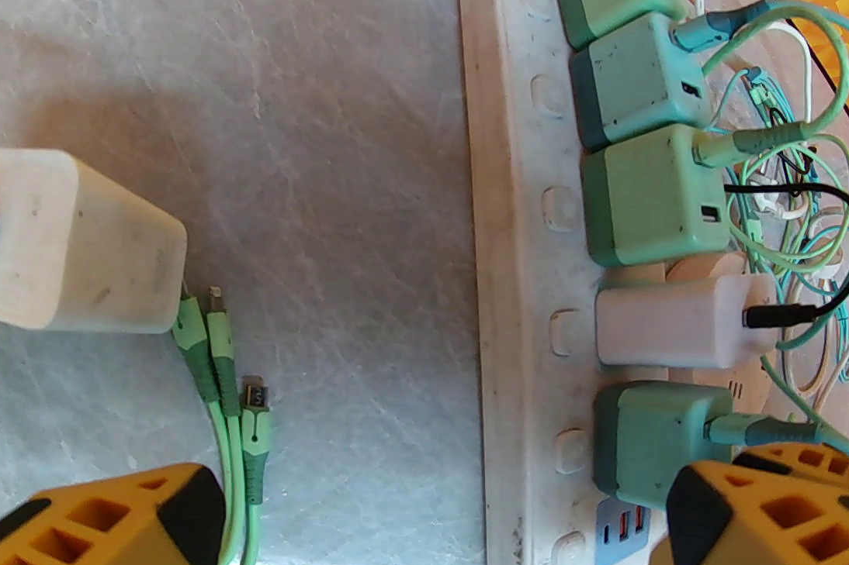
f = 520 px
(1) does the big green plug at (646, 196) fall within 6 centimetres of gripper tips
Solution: no
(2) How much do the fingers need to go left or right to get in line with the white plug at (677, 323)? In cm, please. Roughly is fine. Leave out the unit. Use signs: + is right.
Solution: +8
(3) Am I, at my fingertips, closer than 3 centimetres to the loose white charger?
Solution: no
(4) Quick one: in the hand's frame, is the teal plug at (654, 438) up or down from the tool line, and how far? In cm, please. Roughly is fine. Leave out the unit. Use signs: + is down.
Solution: +4
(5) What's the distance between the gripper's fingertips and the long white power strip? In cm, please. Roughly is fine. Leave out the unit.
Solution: 10
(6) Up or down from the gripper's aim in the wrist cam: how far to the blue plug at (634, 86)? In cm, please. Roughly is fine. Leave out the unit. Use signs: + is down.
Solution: -5
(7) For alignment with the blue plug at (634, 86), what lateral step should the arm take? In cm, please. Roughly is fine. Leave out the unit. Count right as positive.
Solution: +8
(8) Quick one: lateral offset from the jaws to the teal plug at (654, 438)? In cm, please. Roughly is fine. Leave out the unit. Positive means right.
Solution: +8
